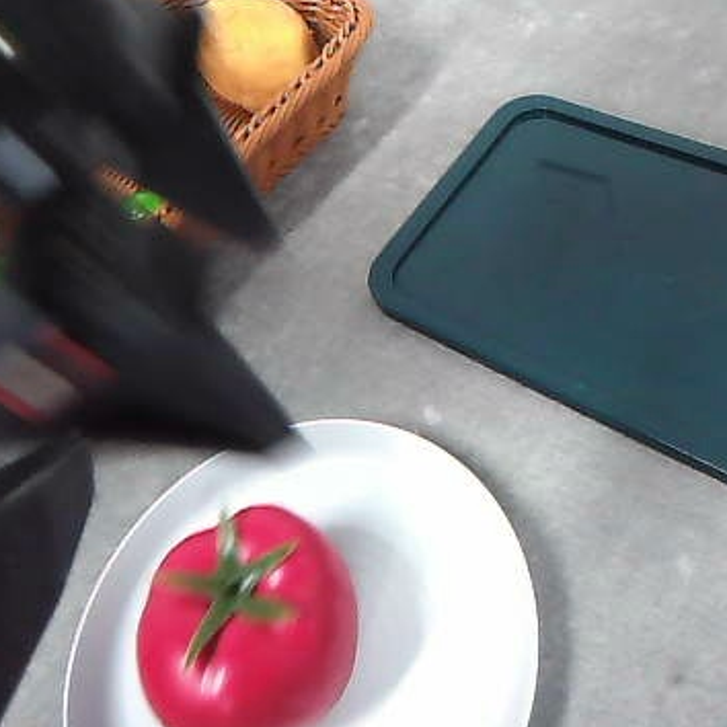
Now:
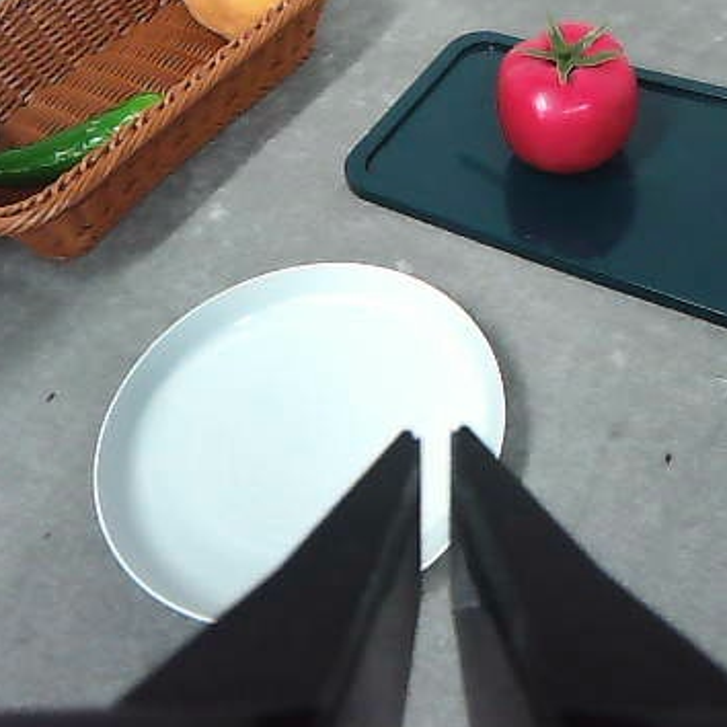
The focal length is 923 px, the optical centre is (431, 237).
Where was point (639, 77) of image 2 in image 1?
[719, 161]
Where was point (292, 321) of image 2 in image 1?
[300, 488]
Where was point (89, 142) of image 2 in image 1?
hidden
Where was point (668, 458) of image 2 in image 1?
out of view
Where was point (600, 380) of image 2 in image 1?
[661, 596]
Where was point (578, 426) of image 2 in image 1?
[630, 661]
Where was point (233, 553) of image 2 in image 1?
out of view
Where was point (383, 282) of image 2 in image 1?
[403, 446]
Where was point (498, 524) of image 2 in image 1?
on the gripper
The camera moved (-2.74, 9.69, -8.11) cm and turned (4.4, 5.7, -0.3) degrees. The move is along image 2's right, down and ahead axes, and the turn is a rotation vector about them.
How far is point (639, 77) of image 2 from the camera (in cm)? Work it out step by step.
Same point in image 1: (719, 161)
Lens distortion: small
Without the rotation = (719, 161) rotated by (-4.4, -5.7, 0.3) degrees = (620, 234)
Shift in y = 234 - 77 = 157 px
Pixels from centre = 234 - 237 = -3 px
Depth = (focal length * move down - pixels from centre * move ahead) / shift = (923 * 9.69 - (-3) * (-8.11)) / 157 = (8943.87 - 24.33) / 157 = 8919.54 / 157 = 56.8 cm
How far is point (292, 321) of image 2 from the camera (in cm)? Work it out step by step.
Same point in image 1: (300, 488)
Lens distortion: small
Without the rotation = (300, 488) rotated by (-4.4, -5.7, 0.3) degrees = (199, 571)
Shift in y = 571 - 321 = 250 px
Pixels from centre = 571 - 237 = 334 px
Depth = (focal length * move down - pixels from centre * move ahead) / shift = (923 * 9.69 - 334 * (-8.11)) / 250 = (8943.87 - (-2708.74)) / 250 = 11652.61 / 250 = 46.6 cm
